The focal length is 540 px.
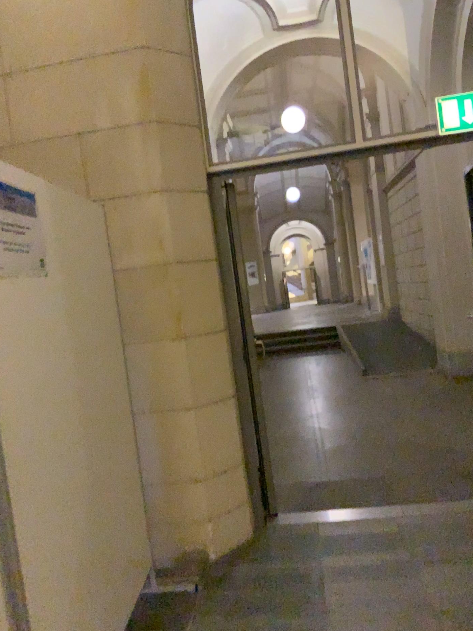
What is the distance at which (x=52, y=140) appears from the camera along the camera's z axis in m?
2.98

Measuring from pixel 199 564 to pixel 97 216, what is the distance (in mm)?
1861

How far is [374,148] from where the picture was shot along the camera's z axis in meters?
3.10

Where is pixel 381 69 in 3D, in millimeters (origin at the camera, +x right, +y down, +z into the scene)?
(840, -1420, 3114)

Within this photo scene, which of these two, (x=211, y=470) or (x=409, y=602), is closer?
(x=409, y=602)

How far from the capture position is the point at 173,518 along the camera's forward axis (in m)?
3.02

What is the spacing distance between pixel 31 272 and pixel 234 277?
173 cm

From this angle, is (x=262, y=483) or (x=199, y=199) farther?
(x=262, y=483)

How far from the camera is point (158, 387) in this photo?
2968 millimetres

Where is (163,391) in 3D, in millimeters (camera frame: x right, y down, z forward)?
(-398, 418, 2969)

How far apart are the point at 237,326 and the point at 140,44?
66.2 inches

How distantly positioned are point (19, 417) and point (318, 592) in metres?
1.72

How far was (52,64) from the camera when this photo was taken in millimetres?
2953

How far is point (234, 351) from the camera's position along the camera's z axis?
3.29 m

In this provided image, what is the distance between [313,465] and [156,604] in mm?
1968

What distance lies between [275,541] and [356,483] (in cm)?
95

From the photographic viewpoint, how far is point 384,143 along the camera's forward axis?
3.11 meters

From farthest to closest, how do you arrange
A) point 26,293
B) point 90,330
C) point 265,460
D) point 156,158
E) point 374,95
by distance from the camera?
point 265,460
point 374,95
point 156,158
point 90,330
point 26,293

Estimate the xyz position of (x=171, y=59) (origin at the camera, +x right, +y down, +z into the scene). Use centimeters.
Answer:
(-36, -141, 297)

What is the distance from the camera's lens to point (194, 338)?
9.94 feet

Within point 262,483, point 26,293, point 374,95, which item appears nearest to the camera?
point 26,293

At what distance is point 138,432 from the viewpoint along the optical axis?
2.94 m

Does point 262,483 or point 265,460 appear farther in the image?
point 265,460
